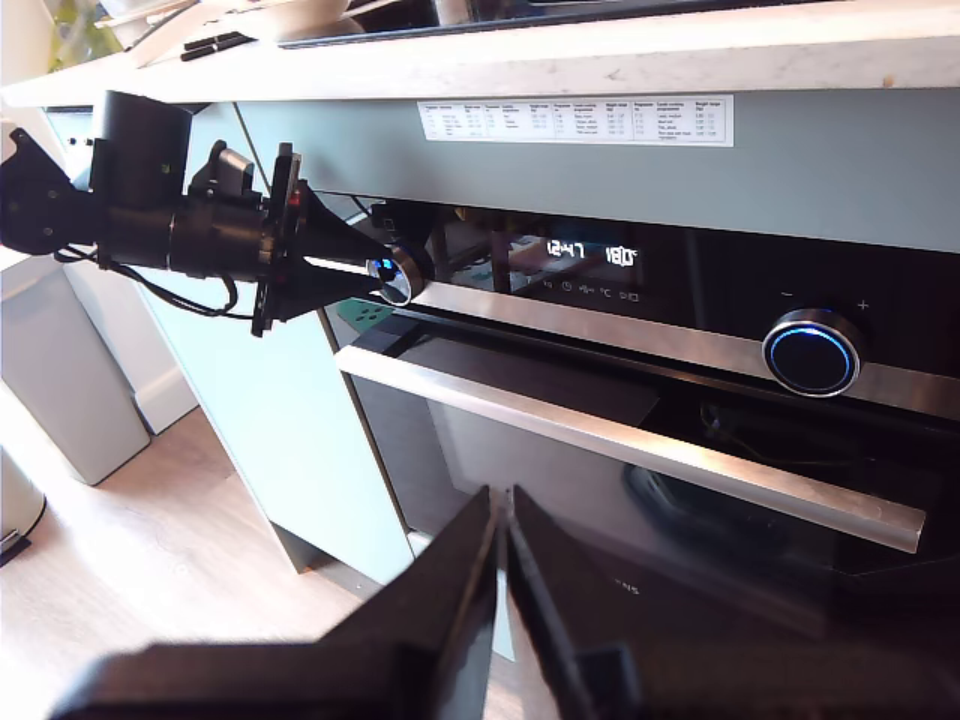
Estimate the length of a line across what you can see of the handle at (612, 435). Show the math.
Real size ≈ 53.0 cm
Edges: (343, 350), (920, 533)
Apparent size = sqrt((920 - 343)^2 + (533 - 350)^2) = 605 px
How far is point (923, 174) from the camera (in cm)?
34.4
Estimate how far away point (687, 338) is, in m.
0.511
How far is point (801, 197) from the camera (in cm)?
38.4
